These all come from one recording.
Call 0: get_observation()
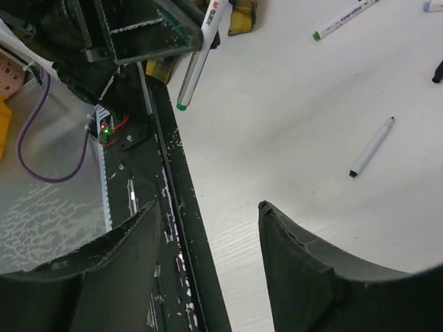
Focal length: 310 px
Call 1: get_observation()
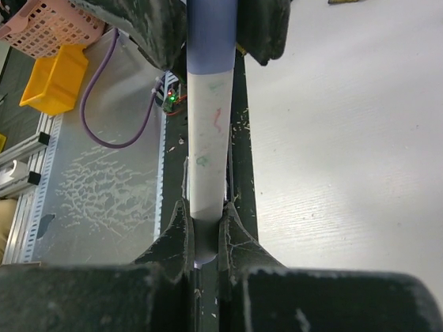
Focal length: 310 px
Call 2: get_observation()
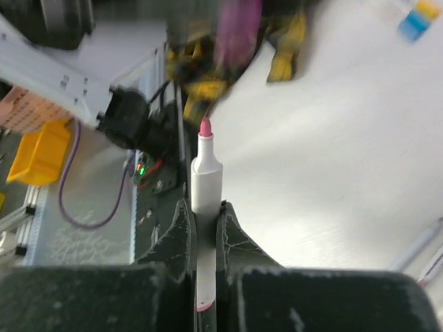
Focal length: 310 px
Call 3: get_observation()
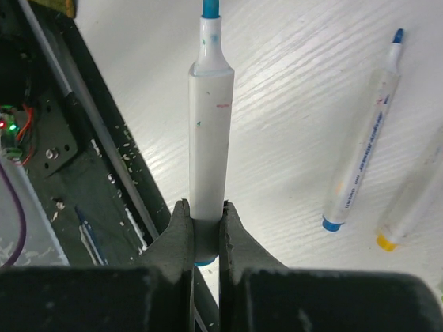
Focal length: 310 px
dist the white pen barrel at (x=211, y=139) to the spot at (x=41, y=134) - 10.2 inches
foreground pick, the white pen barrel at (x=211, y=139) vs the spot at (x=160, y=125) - the white pen barrel at (x=211, y=139)
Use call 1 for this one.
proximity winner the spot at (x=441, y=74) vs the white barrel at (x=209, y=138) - the white barrel at (x=209, y=138)
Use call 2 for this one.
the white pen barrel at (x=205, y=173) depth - 4.6 inches
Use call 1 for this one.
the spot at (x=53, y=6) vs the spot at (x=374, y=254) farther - the spot at (x=53, y=6)
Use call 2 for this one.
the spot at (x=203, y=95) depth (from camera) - 21.7 inches
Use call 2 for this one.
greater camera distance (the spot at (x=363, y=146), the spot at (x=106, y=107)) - the spot at (x=106, y=107)
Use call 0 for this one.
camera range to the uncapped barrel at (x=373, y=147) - 14.3 inches
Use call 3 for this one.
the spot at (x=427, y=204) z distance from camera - 6.4 inches
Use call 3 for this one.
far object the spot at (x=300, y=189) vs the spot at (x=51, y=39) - the spot at (x=51, y=39)
